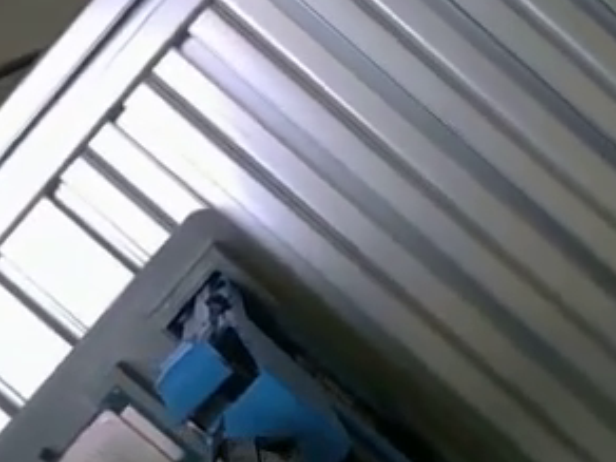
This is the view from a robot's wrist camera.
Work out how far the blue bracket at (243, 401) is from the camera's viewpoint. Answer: about 17.1 cm
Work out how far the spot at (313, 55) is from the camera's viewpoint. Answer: about 33.8 cm
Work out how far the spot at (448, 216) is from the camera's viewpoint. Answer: about 34.7 cm
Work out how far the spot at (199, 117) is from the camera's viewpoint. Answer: about 33.4 cm
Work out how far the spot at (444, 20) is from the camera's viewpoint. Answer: about 34.4 cm
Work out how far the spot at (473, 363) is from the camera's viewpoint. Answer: about 35.1 cm
